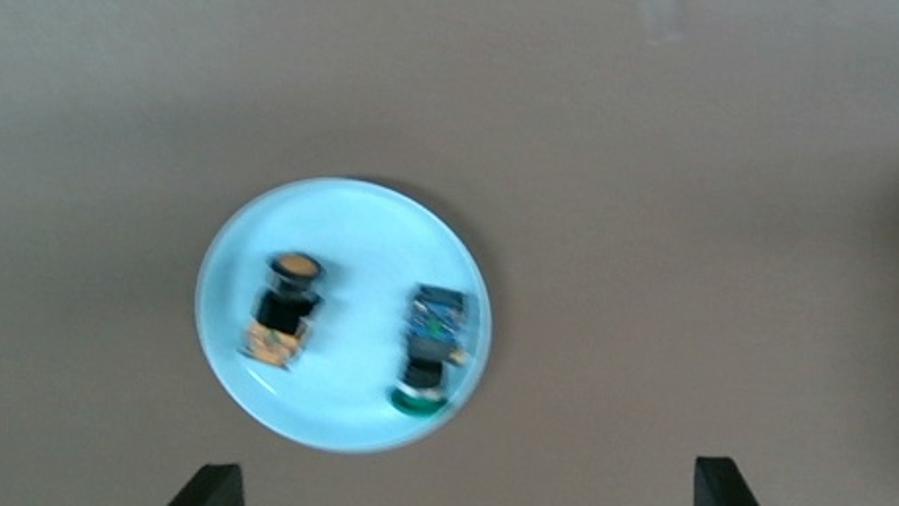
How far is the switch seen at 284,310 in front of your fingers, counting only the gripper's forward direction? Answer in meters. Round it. ~0.31 m.
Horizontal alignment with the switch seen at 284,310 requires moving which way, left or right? Left.
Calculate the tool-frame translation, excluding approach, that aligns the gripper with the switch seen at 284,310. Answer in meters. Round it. 0.14 m to the left, 0.04 m down.
